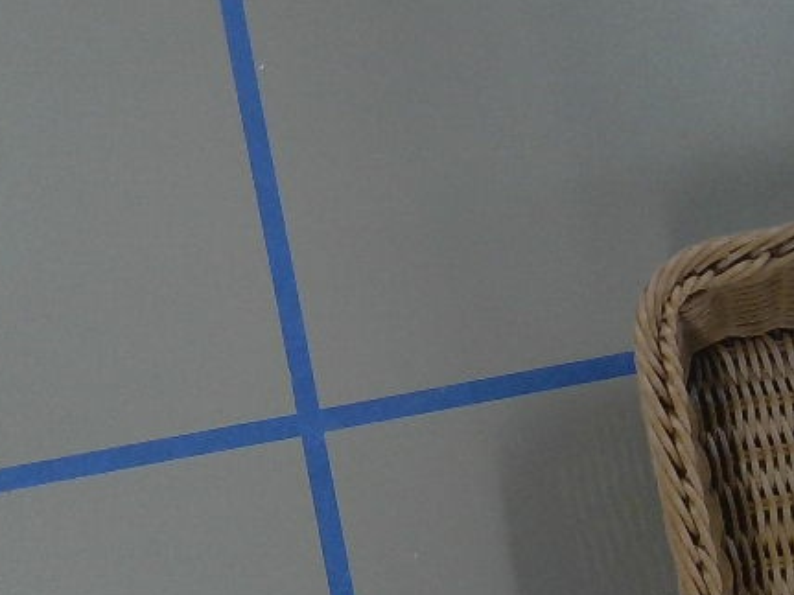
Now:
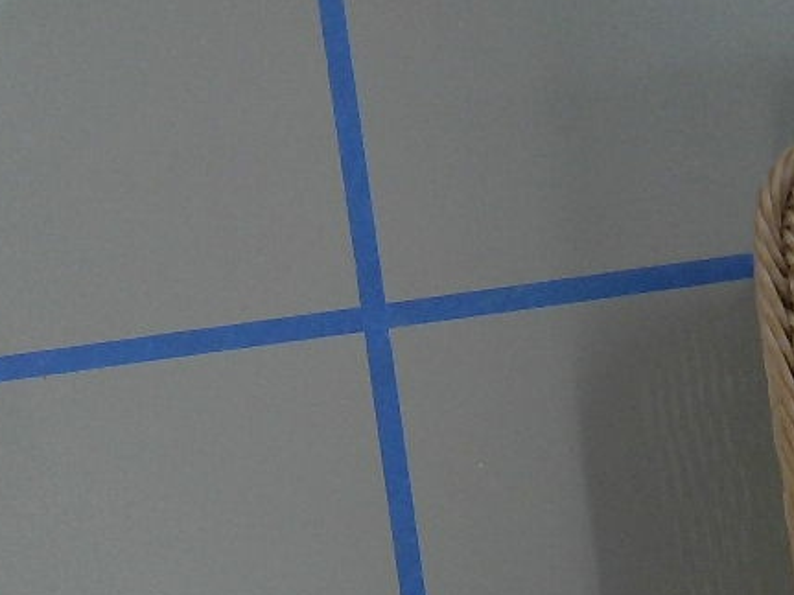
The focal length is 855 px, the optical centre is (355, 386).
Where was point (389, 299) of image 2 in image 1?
[322, 405]
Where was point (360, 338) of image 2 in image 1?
[297, 442]
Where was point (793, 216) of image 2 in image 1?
[667, 328]
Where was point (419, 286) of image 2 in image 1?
[350, 392]
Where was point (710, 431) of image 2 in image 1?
[625, 514]
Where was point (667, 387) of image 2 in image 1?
[583, 474]
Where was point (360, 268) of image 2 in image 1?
[295, 377]
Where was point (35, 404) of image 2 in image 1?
[3, 518]
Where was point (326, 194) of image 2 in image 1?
[262, 312]
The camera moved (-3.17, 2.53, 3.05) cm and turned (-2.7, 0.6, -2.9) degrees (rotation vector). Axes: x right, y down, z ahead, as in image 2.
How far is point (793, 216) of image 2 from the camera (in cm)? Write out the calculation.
In image 1: (667, 328)
Lens distortion: small
Corrected for the turn = (667, 328) rotated by (2.7, -0.6, 2.9) degrees = (662, 303)
Parallax in x = 662 − 793 = -131 px
Pixels from centre = 662 − 355 = 307 px
Depth = (focal length × move right − pixels from centre × move ahead) / parallax = (855 × (-3.17) − 307 × 3.05) / (-131) = (-2710.35 − 936.35) / (-131) = -3646.7 / (-131) = 27.8 cm
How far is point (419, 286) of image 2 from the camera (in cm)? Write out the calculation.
In image 1: (350, 392)
Lens distortion: small
Corrected for the turn = (350, 392) rotated by (2.7, -0.6, 2.9) degrees = (342, 351)
Parallax in x = 342 − 419 = -77 px
Pixels from centre = 342 − 355 = -13 px
Depth = (focal length × move right − pixels from centre × move ahead) / parallax = (855 × (-3.17) − (-13) × 3.05) / (-77) = (-2710.35 − (-39.65)) / (-77) = -2670.7 / (-77) = 34.7 cm
